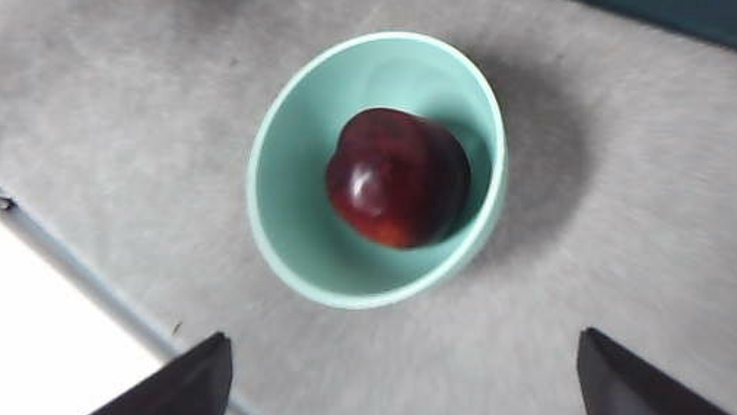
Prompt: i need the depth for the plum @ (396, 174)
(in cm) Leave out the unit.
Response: 26.3

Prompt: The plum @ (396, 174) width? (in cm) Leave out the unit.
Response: 6.3

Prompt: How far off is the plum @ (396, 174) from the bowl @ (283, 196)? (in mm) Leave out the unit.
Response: 77

